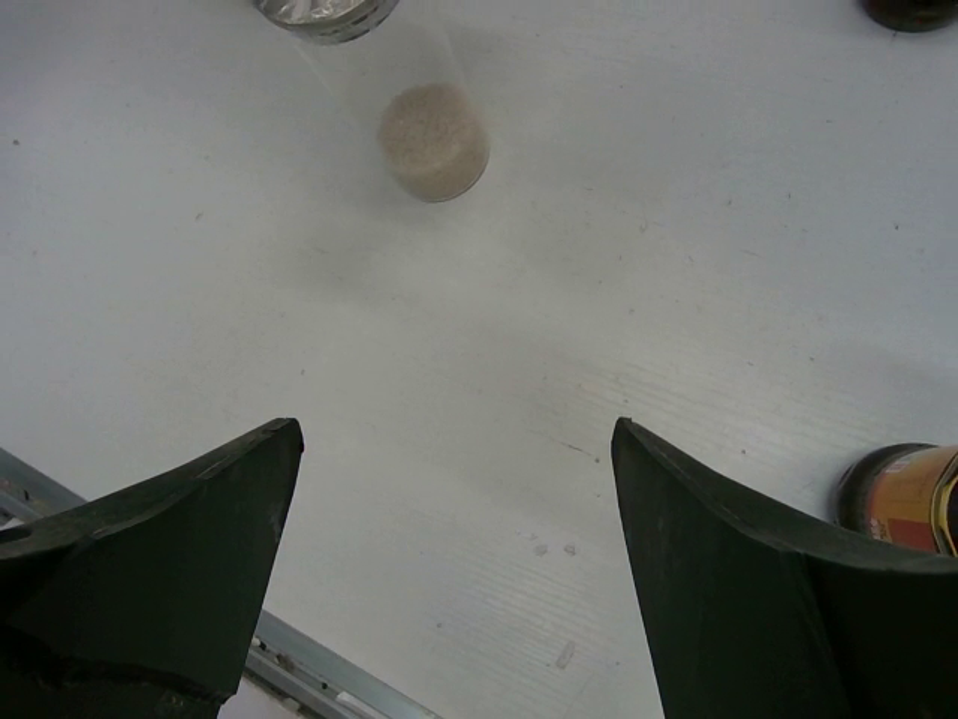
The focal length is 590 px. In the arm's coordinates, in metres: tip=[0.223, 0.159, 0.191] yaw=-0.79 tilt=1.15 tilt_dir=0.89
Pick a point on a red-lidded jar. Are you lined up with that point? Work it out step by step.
Red-lidded jar: pixel (898, 495)
Going straight down, the gripper lands at: (548, 479)
Error right in the picture ≈ 0.138 m
Error up in the picture ≈ -0.013 m
Picture right, in the arm's axes = (cos(yaw), sin(yaw)) = (cos(-0.79), sin(-0.79)) = (0.704, -0.710)
Picture up, in the arm's axes = (-sin(yaw), cos(yaw)) = (0.710, 0.704)
Move = error right · picture right + error up · picture up = 0.138 · (0.704, -0.710) + (-0.013) · (0.710, 0.704) = (0.088, -0.107) m
Target = tip + move = (0.223, 0.159) + (0.088, -0.107) = (0.311, 0.052) m
Length of the move = √(0.088² + (-0.107)²) = 0.139 m
Lined up (within 0.02 m)? 0.139 ≥ 0.02, so no
